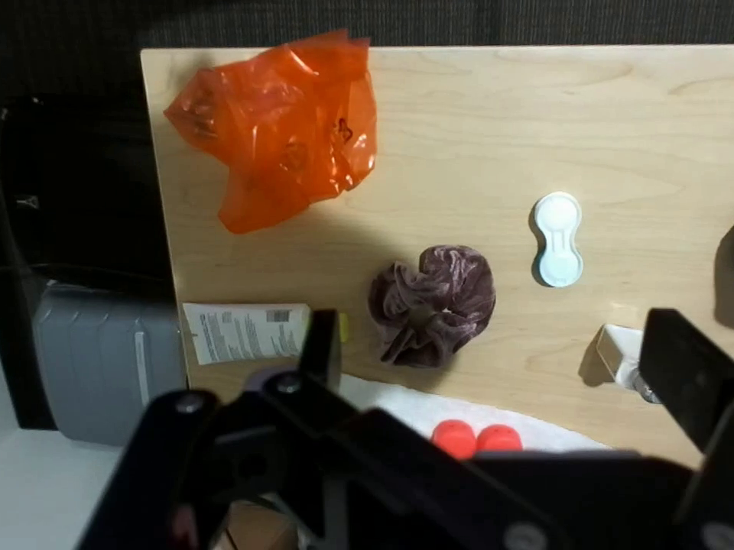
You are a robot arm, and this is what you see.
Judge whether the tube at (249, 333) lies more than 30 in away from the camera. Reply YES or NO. NO
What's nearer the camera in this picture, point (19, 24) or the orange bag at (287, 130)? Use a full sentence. Weighing point (19, 24) against the orange bag at (287, 130) for camera distance, the nearer is the orange bag at (287, 130).
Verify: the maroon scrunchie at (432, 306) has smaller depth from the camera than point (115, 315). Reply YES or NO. YES
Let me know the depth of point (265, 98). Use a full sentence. Point (265, 98) has a depth from the camera of 0.338 m.
